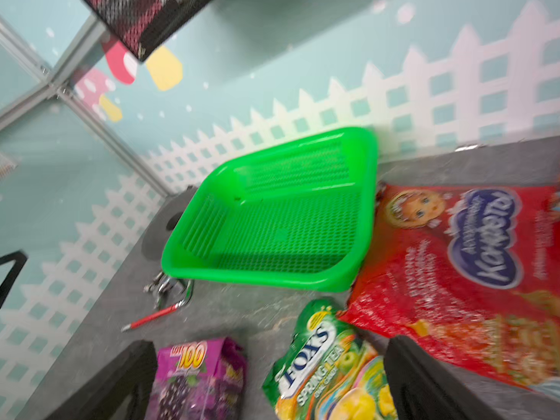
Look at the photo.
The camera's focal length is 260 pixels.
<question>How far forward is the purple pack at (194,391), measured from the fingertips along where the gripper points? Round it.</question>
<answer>5 inches forward.</answer>
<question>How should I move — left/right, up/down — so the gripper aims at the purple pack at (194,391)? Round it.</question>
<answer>Move 4 inches to the left and 9 inches down.</answer>
